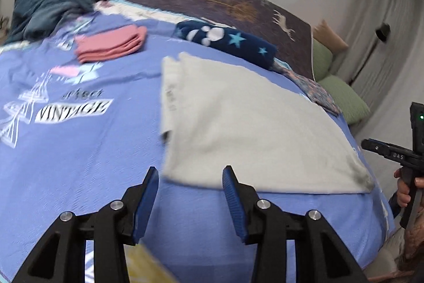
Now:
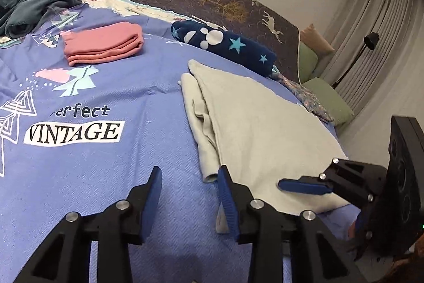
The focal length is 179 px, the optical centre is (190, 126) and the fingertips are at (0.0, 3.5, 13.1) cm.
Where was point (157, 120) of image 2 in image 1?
[137, 97]
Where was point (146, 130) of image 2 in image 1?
[127, 104]
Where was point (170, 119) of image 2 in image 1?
[148, 96]
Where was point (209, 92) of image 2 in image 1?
[194, 79]
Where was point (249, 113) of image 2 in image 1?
[238, 99]
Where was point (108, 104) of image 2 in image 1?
[103, 88]
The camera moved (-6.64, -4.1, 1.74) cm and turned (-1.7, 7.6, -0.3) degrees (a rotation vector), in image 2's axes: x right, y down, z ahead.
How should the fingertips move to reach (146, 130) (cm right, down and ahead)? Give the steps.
Same point in image 1: (127, 104)
Lens distortion: too large to triangulate
Estimated depth ~ 19.8 cm
Right of the camera = (x - centre x) * depth / focal length = (146 - 190) * 19.8 / 179 = -4.9 cm
Down from the camera = (y - centre y) * depth / focal length = (130 - 126) * 19.8 / 179 = 0.4 cm
Offset = (right, down, depth) - fingertips = (-4.9, 0.4, 19.8) - (0.0, 3.5, 13.1) = (-4.9, -3.1, 6.7) cm
Between the fingers? no
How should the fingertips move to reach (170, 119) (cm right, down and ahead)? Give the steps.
Same point in image 1: (148, 96)
Lens distortion: small
Corrected for the turn = (148, 96) rotated by (1.7, -7.6, 0.3) degrees = (122, 89)
Disparity in x = 122 - 170 = -48 px
Pixels from centre = 122 - 190 = -68 px
Depth = (focal length * move right - pixels from centre * move ahead) / disparity = (179 * (-6.64) - (-68) * 1.74) / (-48) = (-1188.56 - (-118.32)) / (-48) = -1070.24 / (-48) = 22.3 cm
Right of the camera = (x - centre x) * depth / focal length = (170 - 190) * 22.3 / 179 = -2.5 cm
Down from the camera = (y - centre y) * depth / focal length = (119 - 126) * 22.3 / 179 = -0.9 cm
Offset = (right, down, depth) - fingertips = (-2.5, -0.9, 22.3) - (0.0, 3.5, 13.1) = (-2.5, -4.4, 9.2) cm
Between the fingers? no
